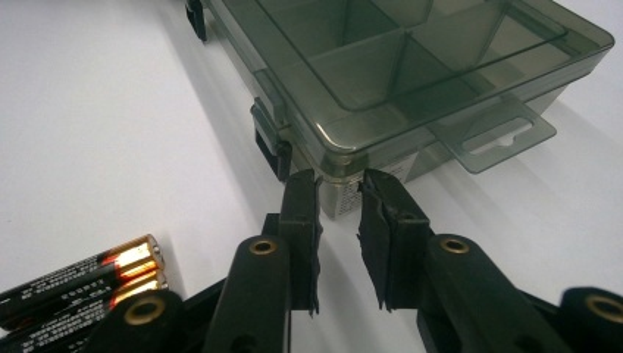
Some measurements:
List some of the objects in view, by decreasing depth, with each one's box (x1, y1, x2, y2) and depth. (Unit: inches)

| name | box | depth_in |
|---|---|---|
| clear plastic organizer box | [204, 0, 614, 216] | 4.5 |
| black battery | [0, 235, 165, 331] | 4.0 |
| black battery | [0, 271, 168, 353] | 3.9 |

